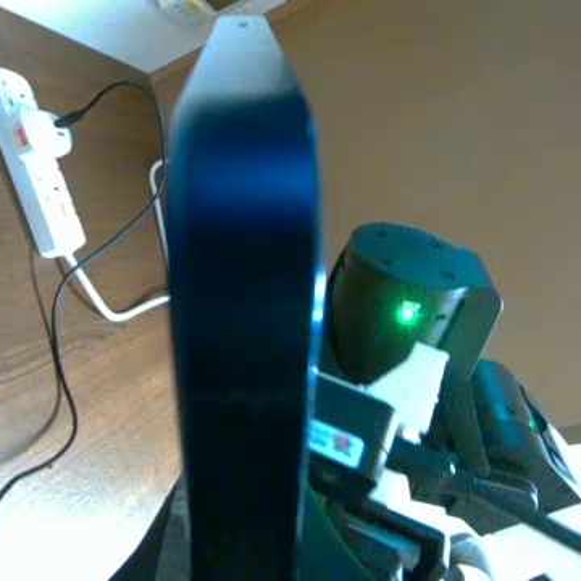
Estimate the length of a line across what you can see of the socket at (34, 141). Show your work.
Physical span ≈ 20.6 cm
Opposite edges: (8, 69), (75, 249)
Apparent span = sqrt((75 - 8)^2 + (249 - 69)^2) = 192 px
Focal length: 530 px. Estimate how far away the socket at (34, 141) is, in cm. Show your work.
Depth = focal length * physical span / apparent span = 530 * 20.6 / 192 = 56.9 cm
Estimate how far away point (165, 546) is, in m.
0.060
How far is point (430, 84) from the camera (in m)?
0.827
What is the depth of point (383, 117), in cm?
85.4
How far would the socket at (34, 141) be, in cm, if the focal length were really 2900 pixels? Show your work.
Depth = focal length * physical span / apparent span = 2900 * 20.6 / 192 = 311.1 cm
